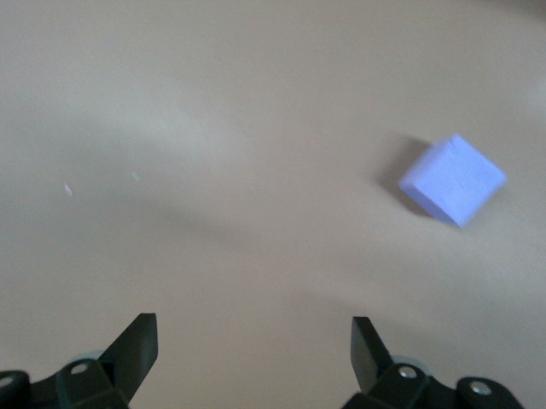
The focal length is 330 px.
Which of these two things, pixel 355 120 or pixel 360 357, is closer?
pixel 360 357

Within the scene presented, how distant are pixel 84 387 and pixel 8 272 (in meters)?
0.43

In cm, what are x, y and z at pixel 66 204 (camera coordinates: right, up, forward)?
(-26.0, 0.5, 40.7)

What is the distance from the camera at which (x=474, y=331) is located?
369 mm

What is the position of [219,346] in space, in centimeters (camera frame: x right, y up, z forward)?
(-6.7, -16.6, 39.6)

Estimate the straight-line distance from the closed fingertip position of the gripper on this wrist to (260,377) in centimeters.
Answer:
26.9

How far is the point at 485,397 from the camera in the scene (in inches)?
3.61

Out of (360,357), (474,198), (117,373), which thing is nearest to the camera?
(117,373)

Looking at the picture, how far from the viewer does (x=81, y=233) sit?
407 mm

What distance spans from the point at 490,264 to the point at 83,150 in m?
0.49

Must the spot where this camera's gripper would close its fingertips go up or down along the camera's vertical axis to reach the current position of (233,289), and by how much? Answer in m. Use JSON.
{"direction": "down", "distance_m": 0.034}

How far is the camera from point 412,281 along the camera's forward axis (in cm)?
37.3

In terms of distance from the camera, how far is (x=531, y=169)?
357 mm

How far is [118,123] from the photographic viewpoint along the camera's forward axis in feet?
1.30

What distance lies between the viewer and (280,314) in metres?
0.39

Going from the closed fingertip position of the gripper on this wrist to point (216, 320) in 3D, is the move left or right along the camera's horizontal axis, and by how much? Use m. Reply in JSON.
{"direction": "left", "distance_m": 0.061}

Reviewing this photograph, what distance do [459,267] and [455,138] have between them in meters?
0.15

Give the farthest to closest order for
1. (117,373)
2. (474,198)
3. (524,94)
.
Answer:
(524,94), (474,198), (117,373)

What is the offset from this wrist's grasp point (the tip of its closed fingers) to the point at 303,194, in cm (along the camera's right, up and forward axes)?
(4.2, 7.8, 21.7)

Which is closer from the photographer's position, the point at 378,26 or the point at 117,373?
the point at 117,373

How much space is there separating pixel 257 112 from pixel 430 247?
250mm

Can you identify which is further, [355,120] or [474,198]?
[355,120]

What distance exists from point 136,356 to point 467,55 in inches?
16.46

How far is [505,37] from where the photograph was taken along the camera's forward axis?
35.5 cm

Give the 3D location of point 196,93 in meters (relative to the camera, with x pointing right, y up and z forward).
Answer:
(-0.093, 0.135, 0.388)

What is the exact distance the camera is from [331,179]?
0.38 m

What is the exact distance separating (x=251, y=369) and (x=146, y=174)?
0.27 m
